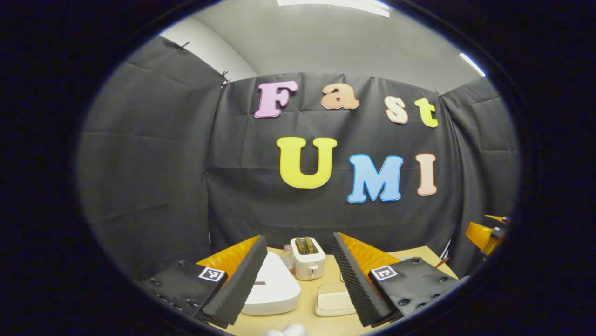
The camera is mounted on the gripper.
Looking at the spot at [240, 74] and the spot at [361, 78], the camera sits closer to the spot at [361, 78].
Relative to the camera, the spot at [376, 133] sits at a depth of 0.643 m.
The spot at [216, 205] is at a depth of 0.761 m.
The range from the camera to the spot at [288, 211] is 0.708 m.
